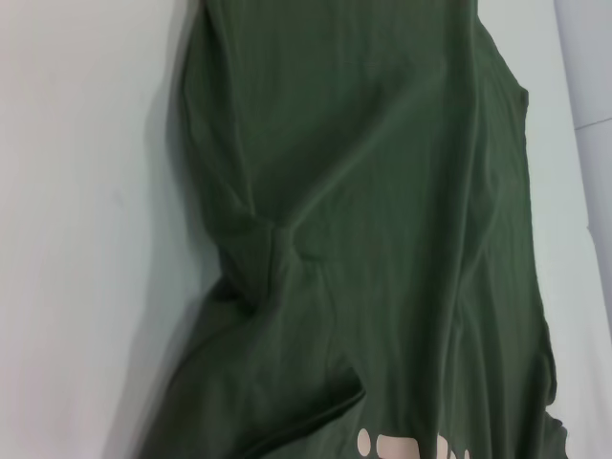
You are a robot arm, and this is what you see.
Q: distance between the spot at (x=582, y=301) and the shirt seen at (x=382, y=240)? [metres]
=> 0.494 m
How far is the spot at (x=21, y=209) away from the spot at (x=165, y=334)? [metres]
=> 0.069 m
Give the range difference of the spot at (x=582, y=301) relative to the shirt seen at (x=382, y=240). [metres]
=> 0.378 m
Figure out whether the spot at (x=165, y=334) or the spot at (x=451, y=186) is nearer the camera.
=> The spot at (x=165, y=334)
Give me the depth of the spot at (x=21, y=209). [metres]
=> 0.189 m
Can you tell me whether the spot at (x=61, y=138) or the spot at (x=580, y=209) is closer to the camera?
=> The spot at (x=61, y=138)
